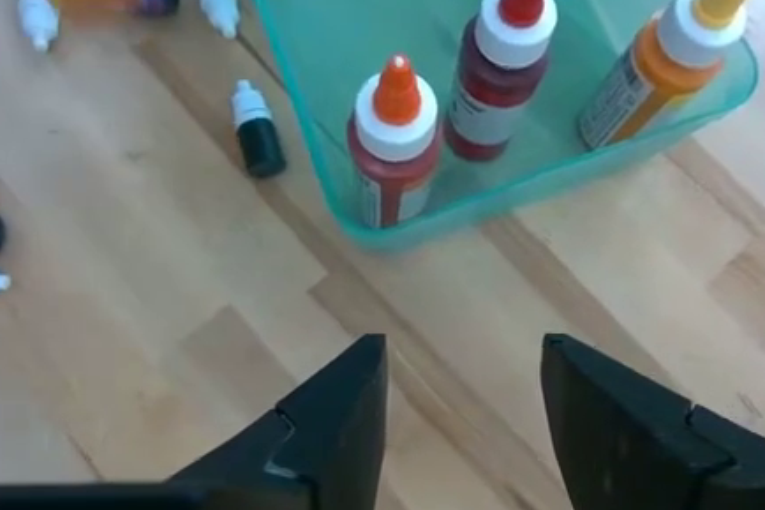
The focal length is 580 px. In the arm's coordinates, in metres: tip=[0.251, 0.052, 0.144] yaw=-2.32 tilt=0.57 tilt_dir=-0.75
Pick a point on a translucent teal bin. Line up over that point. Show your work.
Translucent teal bin: at (356, 6)
Spot straight below the gripper: (445, 382)
Gap right in the picture ≈ -0.045 m
Gap up in the picture ≈ 0.194 m
Picture right, in the arm's axes = (cos(yaw), sin(yaw)) = (cos(-2.32), sin(-2.32)) = (-0.681, -0.732)
Picture up, in the arm's axes = (-sin(yaw), cos(yaw)) = (0.732, -0.681)
Move = gap right * picture right + gap up * picture up = -0.045 * (-0.681, -0.732) + 0.194 * (0.732, -0.681) = (0.173, -0.099) m
Target = tip + move = (0.251, 0.052) + (0.173, -0.099) = (0.424, -0.047) m
Length of the move = sqrt(0.173^2 + (-0.099)^2) = 0.199 m
Already lined up (within 0.02 m)? 0.199 >= 0.02, so no
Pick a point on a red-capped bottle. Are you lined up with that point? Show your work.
Red-capped bottle: at (505, 59)
Spot straight below the gripper: (445, 382)
Gap right in the picture ≈ 0.019 m
Gap up in the picture ≈ 0.110 m
Picture right, in the arm's axes = (cos(yaw), sin(yaw)) = (cos(-2.32), sin(-2.32)) = (-0.681, -0.732)
Picture up, in the arm's axes = (-sin(yaw), cos(yaw)) = (0.732, -0.681)
Move = gap right * picture right + gap up * picture up = 0.019 * (-0.681, -0.732) + 0.110 * (0.732, -0.681) = (0.068, -0.089) m
Target = tip + move = (0.251, 0.052) + (0.068, -0.089) = (0.319, -0.037) m
Length of the move = sqrt(0.068^2 + (-0.089)^2) = 0.112 m
Lined up (within 0.02 m)? 0.112 >= 0.02, so no
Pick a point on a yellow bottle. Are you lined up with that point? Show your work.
Yellow bottle: at (668, 64)
Spot straight below the gripper: (445, 382)
Gap right in the picture ≈ 0.084 m
Gap up in the picture ≈ 0.118 m
Picture right, in the arm's axes = (cos(yaw), sin(yaw)) = (cos(-2.32), sin(-2.32)) = (-0.681, -0.732)
Picture up, in the arm's axes = (-sin(yaw), cos(yaw)) = (0.732, -0.681)
Move = gap right * picture right + gap up * picture up = 0.084 * (-0.681, -0.732) + 0.118 * (0.732, -0.681) = (0.029, -0.142) m
Target = tip + move = (0.251, 0.052) + (0.029, -0.142) = (0.280, -0.090) m
Length of the move = sqrt(0.029^2 + (-0.142)^2) = 0.145 m
Lined up (within 0.02 m)? 0.145 >= 0.02, so no
